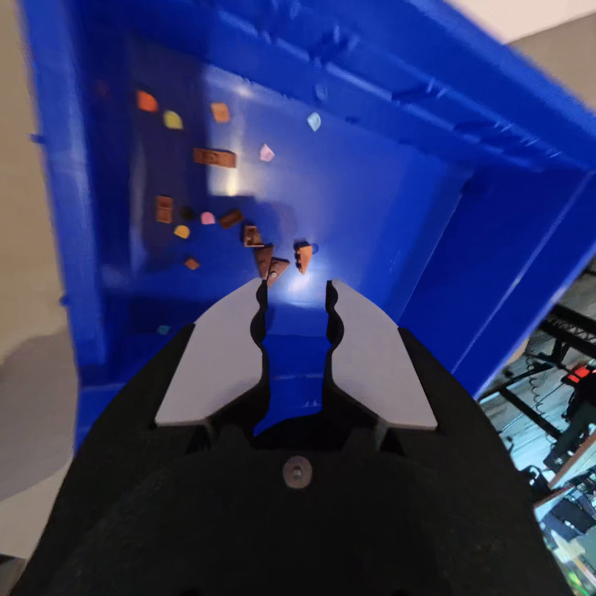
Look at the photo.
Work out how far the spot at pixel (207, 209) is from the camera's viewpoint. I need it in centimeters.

17.0 centimeters.

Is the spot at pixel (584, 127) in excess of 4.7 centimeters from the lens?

Yep.

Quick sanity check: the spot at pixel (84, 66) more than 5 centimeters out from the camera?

Yep.

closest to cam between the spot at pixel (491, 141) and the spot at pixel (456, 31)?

The spot at pixel (456, 31).

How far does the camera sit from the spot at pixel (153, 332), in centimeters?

20.2 centimeters.

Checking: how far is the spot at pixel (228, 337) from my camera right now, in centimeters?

8.7 centimeters.

